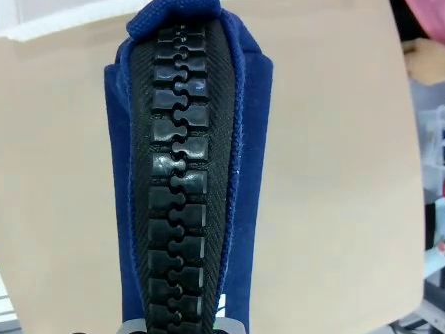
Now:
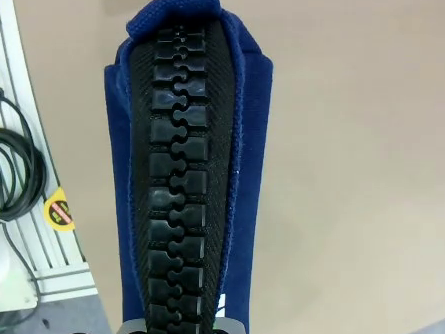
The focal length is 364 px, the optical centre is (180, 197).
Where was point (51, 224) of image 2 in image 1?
out of view
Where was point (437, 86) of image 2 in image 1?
[328, 108]
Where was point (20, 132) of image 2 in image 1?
out of view
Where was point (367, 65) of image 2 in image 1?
hidden
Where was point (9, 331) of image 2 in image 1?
out of view
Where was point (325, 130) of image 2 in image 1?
hidden
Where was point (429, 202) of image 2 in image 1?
[328, 219]
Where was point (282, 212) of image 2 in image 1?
hidden
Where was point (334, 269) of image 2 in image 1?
hidden
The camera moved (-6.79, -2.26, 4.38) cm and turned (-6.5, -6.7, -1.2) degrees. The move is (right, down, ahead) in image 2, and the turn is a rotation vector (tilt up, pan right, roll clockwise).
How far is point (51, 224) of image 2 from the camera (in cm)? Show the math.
Match in image 1: out of view, so can't triangulate
Depth by eye: about 51.8 cm
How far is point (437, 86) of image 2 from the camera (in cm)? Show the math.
Match in image 1: (328, 108)
Lens distortion: too large to triangulate
Depth by eye: about 33.9 cm
